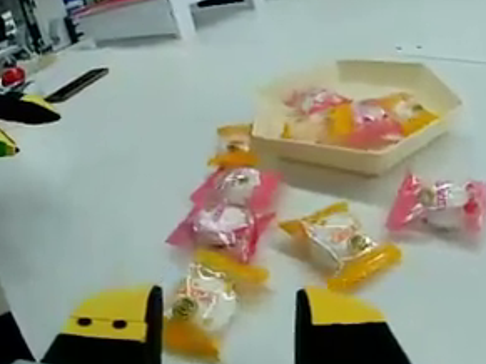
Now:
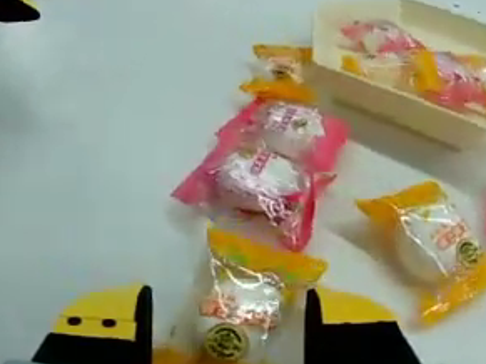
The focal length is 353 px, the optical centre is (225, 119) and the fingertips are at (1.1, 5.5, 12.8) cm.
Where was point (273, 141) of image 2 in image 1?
[228, 196]
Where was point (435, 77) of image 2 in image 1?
[349, 124]
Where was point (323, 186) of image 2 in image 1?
[266, 220]
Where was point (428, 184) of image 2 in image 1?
[337, 204]
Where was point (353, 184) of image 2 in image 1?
[284, 214]
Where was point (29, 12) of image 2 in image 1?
[51, 116]
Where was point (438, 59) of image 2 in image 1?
[355, 108]
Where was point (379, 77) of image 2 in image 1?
[303, 135]
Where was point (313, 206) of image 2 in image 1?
[256, 234]
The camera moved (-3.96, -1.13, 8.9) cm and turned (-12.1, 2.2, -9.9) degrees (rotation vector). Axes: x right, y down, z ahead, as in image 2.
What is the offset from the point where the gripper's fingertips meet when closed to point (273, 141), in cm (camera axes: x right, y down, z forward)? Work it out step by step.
In image 1: (228, 196)
Lens distortion: small
Without the rotation = (228, 196) rotated by (12.1, -2.2, 9.9) degrees = (208, 119)
Shift in x = 208 − 273 = -65 px
Pixels from centre = 208 − 225 = -17 px
Depth = (focal length × move right − pixels from centre × move ahead) ÷ shift = (353 × (-3.96) − (-17) × 8.9) ÷ (-65) = (-1397.88 − (-151.3)) ÷ (-65) = -1246.58 ÷ (-65) = 19.2 cm
Right of the camera = (x − centre x) × depth ÷ focal length = (273 − 225) × 19.2 ÷ 353 = 2.6 cm
Down from the camera = (y − centre y) × depth ÷ focal length = (141 − 119) × 19.2 ÷ 353 = 1.2 cm
Offset = (right, down, depth) − fingertips = (2.6, 1.2, 19.2) − (1.1, 5.5, 12.8) = (1.5, -4.3, 6.4) cm
Would the fingertips close on that exact spot? no
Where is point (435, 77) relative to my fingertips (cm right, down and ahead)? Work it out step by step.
In image 1: (349, 124)
Lens distortion: too large to triangulate
Depth by eye ≈ 19.9 cm
Right of the camera ≈ 13.6 cm
Down from the camera ≈ -2.7 cm
Offset = (right, down, depth) − fingertips = (13.6, -2.7, 19.9) − (1.1, 5.5, 12.8) = (12.5, -8.2, 7.1) cm
Would the fingertips close on that exact spot? no
